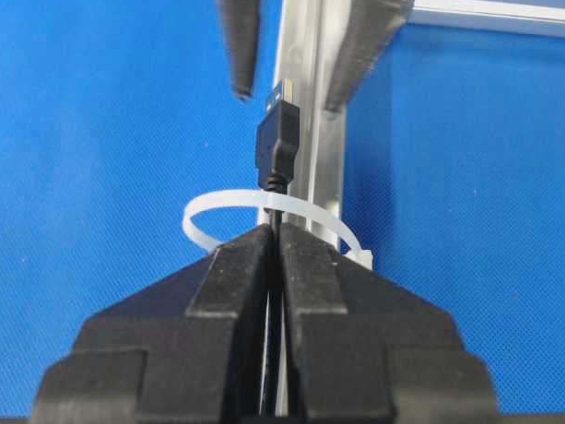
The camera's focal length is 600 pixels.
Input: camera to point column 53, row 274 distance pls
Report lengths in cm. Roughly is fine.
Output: Maybe 22 cm.
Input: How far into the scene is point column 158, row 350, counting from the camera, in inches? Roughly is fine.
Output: The depth is 3 in.
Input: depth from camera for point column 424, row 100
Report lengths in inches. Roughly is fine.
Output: About 10 in from the camera.
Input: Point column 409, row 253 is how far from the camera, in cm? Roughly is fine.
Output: Roughly 23 cm.
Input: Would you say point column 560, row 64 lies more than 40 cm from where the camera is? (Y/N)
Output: N
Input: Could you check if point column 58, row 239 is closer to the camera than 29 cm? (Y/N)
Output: Y
